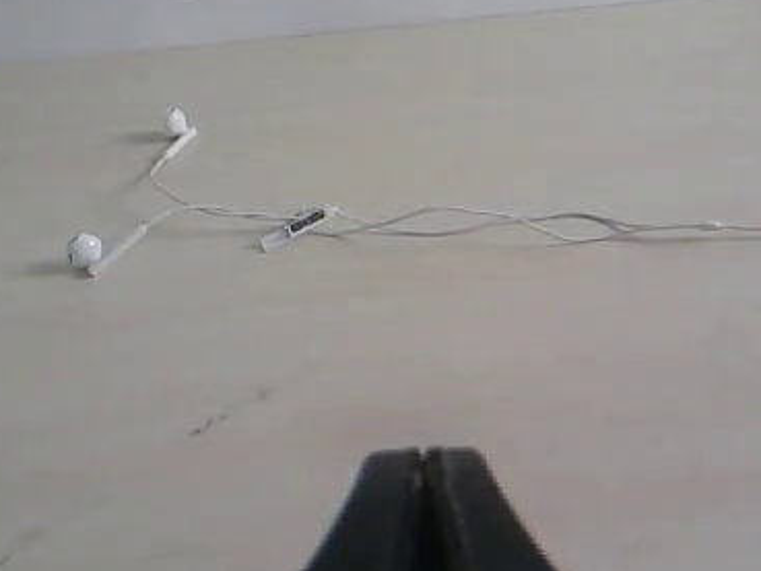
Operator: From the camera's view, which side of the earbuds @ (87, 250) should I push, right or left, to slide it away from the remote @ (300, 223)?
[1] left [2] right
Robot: 2
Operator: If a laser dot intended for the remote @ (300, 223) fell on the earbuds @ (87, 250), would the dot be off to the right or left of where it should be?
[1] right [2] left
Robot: 2
